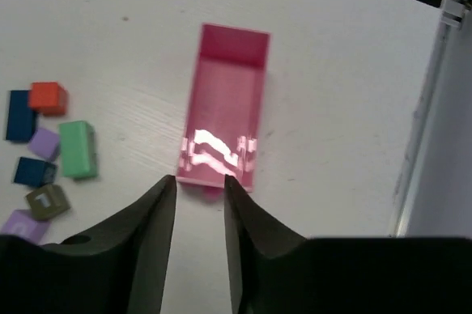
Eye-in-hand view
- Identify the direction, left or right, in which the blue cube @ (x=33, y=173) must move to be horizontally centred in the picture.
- Right.
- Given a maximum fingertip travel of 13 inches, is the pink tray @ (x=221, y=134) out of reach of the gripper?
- No.
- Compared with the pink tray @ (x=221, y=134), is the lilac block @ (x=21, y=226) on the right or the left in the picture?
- Left.
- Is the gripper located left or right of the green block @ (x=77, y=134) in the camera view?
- Right.
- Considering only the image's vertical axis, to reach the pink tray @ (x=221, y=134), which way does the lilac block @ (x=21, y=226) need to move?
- Up.
